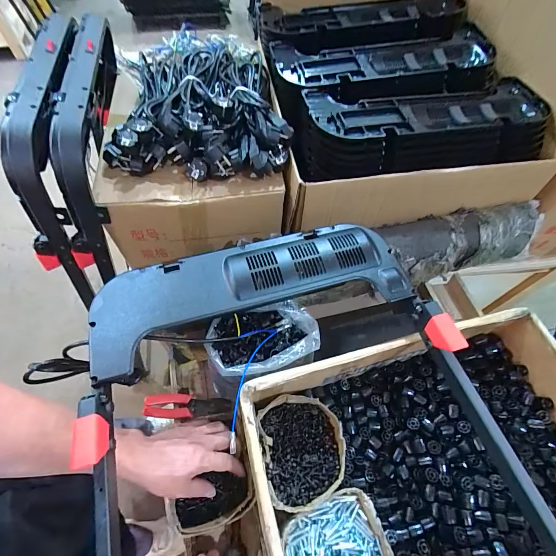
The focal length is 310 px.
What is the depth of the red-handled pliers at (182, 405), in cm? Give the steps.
Opposite edges: (143, 404), (233, 410)
Actual size across the line of sight ≈ 17.8 cm
Apparent size = √((233 − 143)² + (410 − 404)²) = 90 px
Distance from the camera = focal length × actual size / apparent size = 310 × 17.8 / 90 = 61.3 cm
